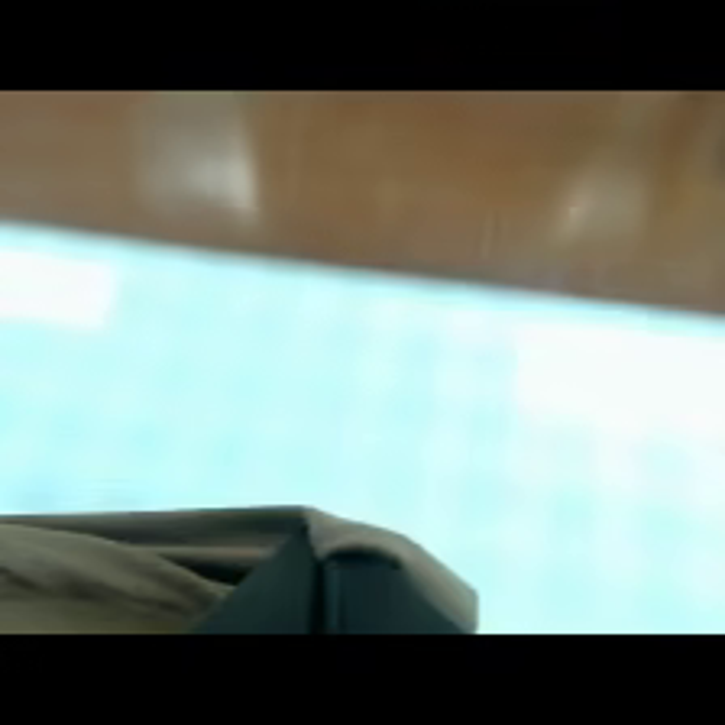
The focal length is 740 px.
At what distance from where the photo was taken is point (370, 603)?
0.145 metres

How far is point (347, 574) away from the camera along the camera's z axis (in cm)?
16.0
